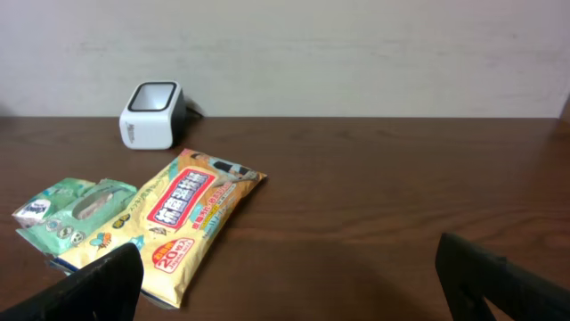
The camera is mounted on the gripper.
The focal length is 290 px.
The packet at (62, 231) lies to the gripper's left.
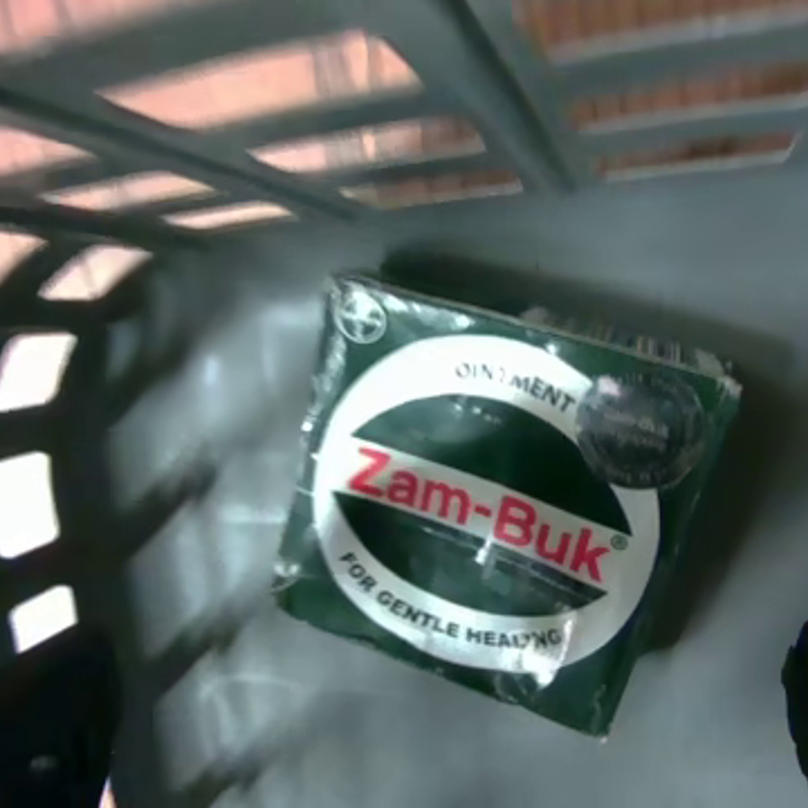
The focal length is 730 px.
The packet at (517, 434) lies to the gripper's right.
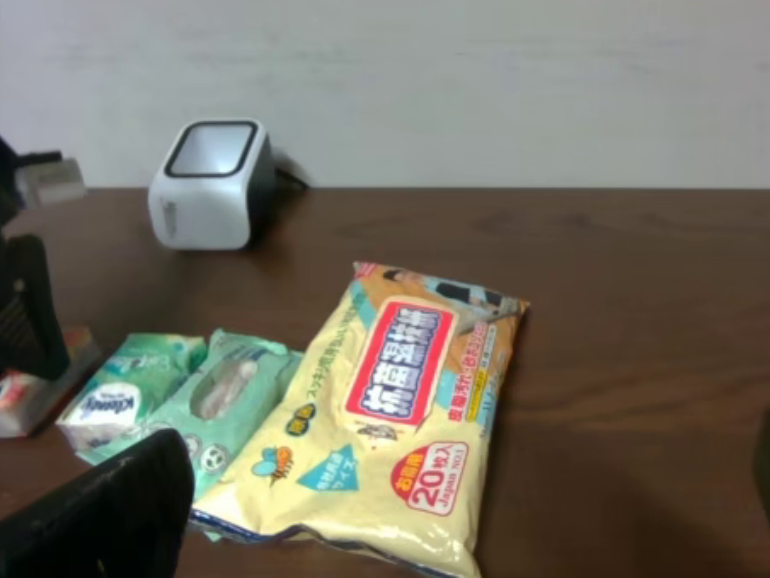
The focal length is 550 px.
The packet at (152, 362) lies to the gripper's left.
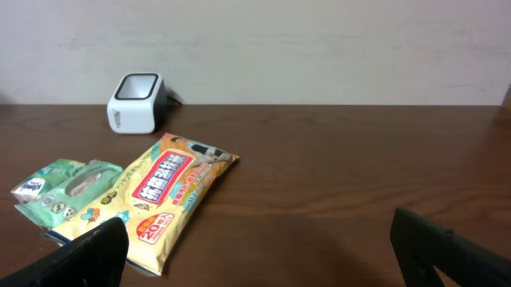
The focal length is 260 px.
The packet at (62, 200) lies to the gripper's left.
